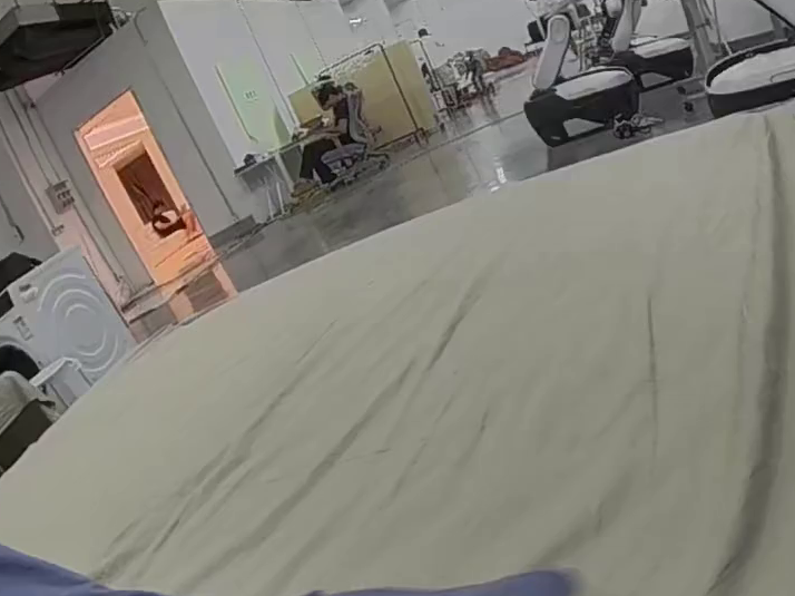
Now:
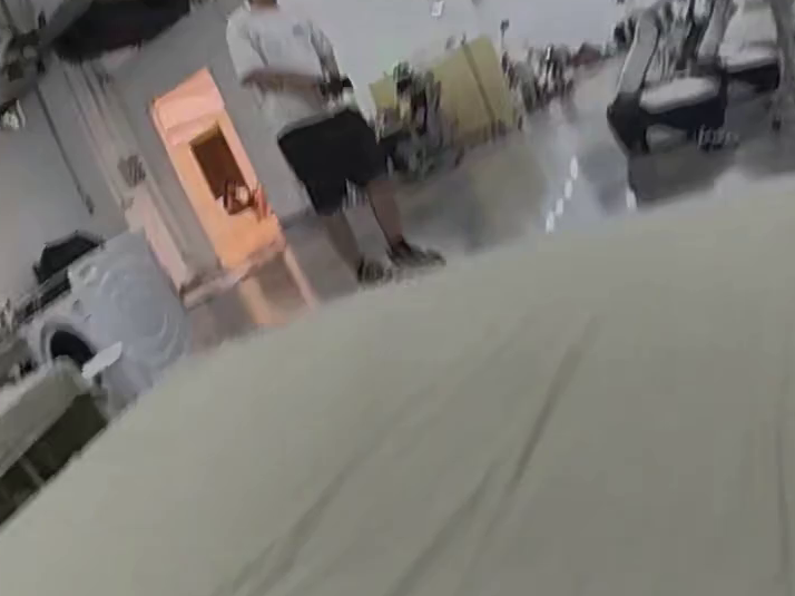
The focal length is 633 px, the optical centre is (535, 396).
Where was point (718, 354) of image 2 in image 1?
[603, 256]
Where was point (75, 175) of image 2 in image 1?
[4, 203]
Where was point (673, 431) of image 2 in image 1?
[562, 309]
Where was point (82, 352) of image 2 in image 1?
[27, 367]
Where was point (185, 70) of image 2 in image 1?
[108, 95]
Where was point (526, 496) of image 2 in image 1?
[441, 371]
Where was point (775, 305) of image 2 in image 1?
[654, 218]
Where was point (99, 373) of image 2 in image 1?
[44, 383]
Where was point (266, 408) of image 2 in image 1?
[212, 366]
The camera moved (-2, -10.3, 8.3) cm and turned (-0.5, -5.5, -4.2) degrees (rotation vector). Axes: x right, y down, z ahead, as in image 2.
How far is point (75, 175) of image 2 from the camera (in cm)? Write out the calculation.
In image 1: (4, 203)
Lens distortion: too large to triangulate
Depth by eye ≈ 624.0 cm
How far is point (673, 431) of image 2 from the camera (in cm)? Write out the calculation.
In image 1: (562, 309)
Lens distortion: small
With the camera's turn undone = (562, 309) rotated by (0.5, 5.5, 4.2) degrees = (630, 307)
Parallax in y = 307 - 431 = -124 px
Pixels from centre = 307 - 396 = -89 px
Depth = (focal length × move down - pixels from centre × move ahead) / parallax = (633 × (-10.3) - (-89) × 8.3) / (-124) = (-6519.9 - (-738.7)) / (-124) = -5781.2 / (-124) = 46.6 cm
